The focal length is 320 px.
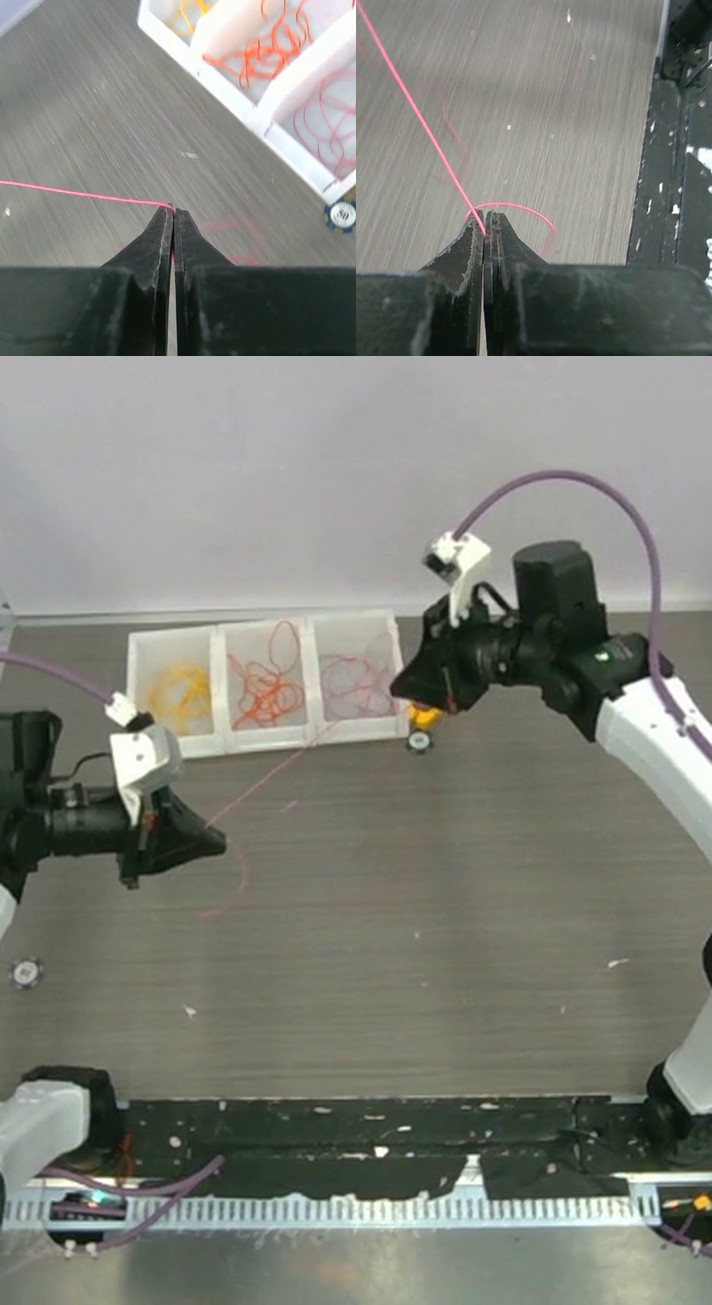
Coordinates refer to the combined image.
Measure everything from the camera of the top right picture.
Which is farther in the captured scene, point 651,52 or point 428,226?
point 651,52

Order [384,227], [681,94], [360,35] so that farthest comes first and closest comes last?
[681,94]
[360,35]
[384,227]

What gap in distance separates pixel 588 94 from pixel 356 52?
35.2cm

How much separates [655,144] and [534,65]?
213 mm

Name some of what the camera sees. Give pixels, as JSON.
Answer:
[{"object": "red cable", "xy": [418, 111]}]

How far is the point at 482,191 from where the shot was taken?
413 mm

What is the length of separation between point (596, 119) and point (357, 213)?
13.84 inches

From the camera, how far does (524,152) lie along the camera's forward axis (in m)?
0.442

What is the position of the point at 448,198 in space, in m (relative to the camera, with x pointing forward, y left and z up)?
(0.401, 0.110, -0.026)

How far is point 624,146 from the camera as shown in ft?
1.551

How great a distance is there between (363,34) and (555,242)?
419 mm

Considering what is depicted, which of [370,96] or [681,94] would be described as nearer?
[370,96]

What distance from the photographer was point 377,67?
44.6 centimetres

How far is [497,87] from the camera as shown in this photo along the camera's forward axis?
0.470 meters

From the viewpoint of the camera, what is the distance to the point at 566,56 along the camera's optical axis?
1.675 ft

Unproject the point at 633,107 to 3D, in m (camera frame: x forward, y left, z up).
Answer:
(0.498, -0.146, 0.105)

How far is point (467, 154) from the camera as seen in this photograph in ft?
1.398

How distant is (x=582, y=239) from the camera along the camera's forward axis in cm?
41.5
